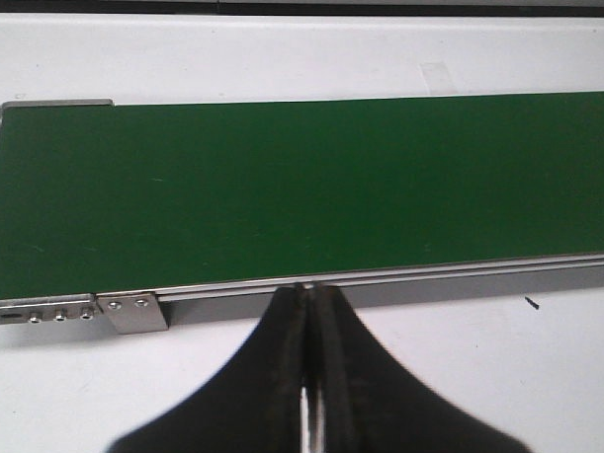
[request] In three-dimensional space, how far apart are the spot at pixel (x=388, y=21) and the spot at pixel (x=339, y=248)? Answer in centimetres. A rough figure will do. Digits only.
[reply] 34
[request] Please report the distance between the lens and the spot at pixel (x=311, y=388). Answer in centimetres. A rough figure will do. Digits only.
[reply] 10
[request] Tell me: the spot at pixel (x=339, y=248) or the spot at pixel (x=466, y=425), which is nearer the camera?
[reply] spot at pixel (x=466, y=425)
[request] The spot at pixel (x=107, y=129) is less than 50 cm from camera, true?
[reply] Yes
[request] Which one is deeper in the image, the spot at pixel (x=165, y=338) or the spot at pixel (x=388, y=21)?
[reply] spot at pixel (x=388, y=21)
